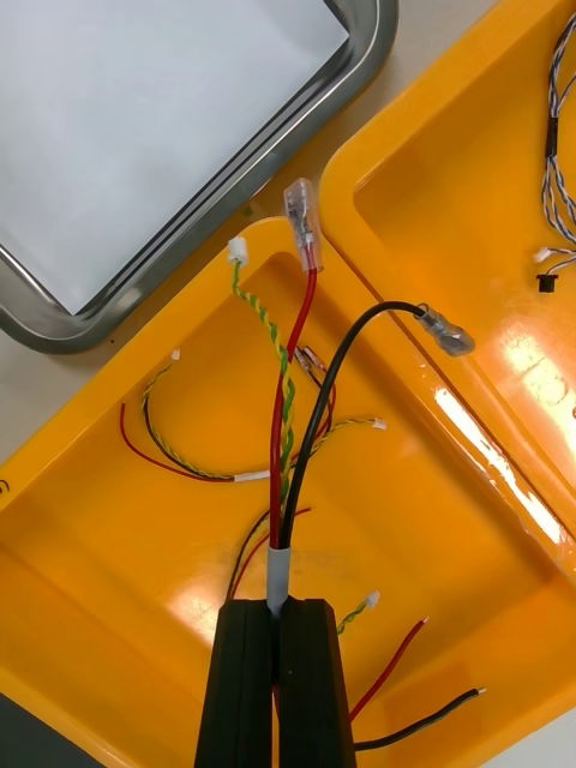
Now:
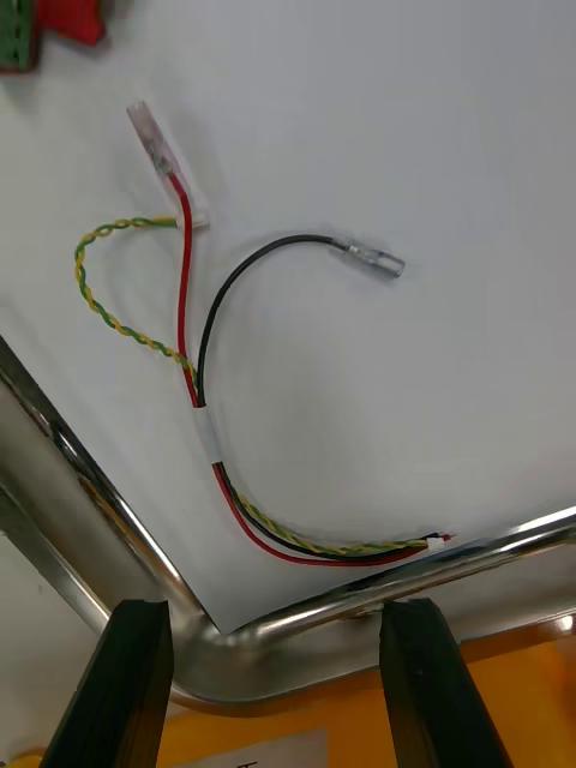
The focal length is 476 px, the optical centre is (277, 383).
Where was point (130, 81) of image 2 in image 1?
out of view
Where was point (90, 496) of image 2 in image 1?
out of view
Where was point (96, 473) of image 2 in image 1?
out of view
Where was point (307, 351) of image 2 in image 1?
[39, 59]
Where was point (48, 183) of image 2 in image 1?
out of view
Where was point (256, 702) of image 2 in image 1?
[89, 331]
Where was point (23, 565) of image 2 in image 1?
out of view
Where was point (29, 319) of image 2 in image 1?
out of view
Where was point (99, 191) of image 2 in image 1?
out of view
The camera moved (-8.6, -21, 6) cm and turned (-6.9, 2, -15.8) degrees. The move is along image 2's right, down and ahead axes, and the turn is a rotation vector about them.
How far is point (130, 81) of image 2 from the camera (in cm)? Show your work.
Same point in image 1: out of view, so can't triangulate
Estimated depth: about 12.2 cm
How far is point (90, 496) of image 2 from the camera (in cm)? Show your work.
Same point in image 1: out of view, so can't triangulate
Estimated depth: about 16.8 cm
